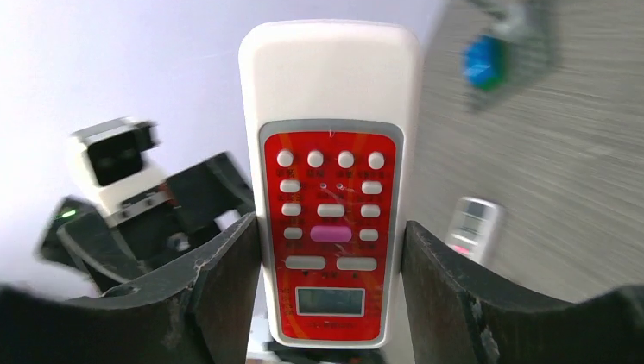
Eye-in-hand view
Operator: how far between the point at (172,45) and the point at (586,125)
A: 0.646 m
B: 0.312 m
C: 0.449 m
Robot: A: 0.646 m
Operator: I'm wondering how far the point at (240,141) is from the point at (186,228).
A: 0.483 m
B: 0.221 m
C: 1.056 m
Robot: A: 0.483 m
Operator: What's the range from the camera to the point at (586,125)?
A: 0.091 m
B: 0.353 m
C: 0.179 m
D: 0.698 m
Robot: B: 0.353 m
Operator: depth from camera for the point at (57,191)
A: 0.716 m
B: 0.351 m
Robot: A: 0.716 m
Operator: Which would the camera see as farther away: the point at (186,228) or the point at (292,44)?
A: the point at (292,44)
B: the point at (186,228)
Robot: B: the point at (186,228)
